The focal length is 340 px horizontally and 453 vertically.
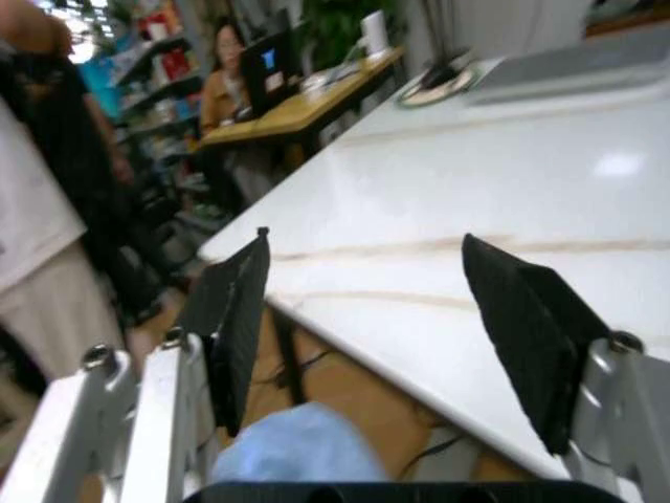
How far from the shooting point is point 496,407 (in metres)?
0.256

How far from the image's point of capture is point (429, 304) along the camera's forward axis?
35.6cm

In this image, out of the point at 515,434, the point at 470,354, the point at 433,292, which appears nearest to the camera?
the point at 515,434

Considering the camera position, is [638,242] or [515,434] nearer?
[515,434]

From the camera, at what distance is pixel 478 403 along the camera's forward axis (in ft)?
0.859

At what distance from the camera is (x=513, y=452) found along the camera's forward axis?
229mm

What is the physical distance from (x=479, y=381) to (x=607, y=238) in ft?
0.637

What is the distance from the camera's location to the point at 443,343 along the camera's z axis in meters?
0.315

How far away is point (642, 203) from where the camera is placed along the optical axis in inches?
14.25

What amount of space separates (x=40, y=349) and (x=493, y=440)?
3.899ft

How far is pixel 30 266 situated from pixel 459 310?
1.096 metres

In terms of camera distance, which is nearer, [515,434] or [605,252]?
[515,434]

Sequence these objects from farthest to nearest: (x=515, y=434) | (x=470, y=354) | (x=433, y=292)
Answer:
(x=433, y=292) → (x=470, y=354) → (x=515, y=434)

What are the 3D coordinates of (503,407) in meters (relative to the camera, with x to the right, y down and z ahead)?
(0.128, 0.087, 0.254)

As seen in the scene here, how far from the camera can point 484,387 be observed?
0.270 m

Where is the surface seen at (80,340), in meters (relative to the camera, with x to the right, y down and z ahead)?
(-0.788, 0.203, 1.036)

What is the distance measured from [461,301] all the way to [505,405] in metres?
0.103

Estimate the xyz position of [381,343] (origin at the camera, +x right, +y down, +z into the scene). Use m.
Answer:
(0.048, 0.068, 0.340)

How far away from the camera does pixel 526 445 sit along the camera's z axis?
0.229 meters

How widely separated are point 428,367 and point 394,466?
0.885 metres

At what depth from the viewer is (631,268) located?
306 mm

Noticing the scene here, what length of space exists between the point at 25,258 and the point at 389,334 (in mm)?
1034

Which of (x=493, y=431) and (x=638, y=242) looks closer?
(x=493, y=431)
